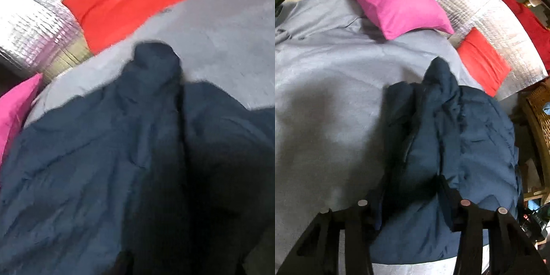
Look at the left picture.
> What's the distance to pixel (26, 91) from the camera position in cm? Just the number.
65.7
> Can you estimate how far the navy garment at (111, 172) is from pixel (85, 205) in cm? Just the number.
3.1
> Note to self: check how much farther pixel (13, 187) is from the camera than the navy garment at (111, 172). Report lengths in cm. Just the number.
8.3
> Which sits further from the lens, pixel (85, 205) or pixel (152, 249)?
pixel (85, 205)
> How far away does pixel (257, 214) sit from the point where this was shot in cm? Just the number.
11.7
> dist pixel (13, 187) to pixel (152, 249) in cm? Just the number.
21.6
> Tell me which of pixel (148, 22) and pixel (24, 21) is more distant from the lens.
pixel (24, 21)
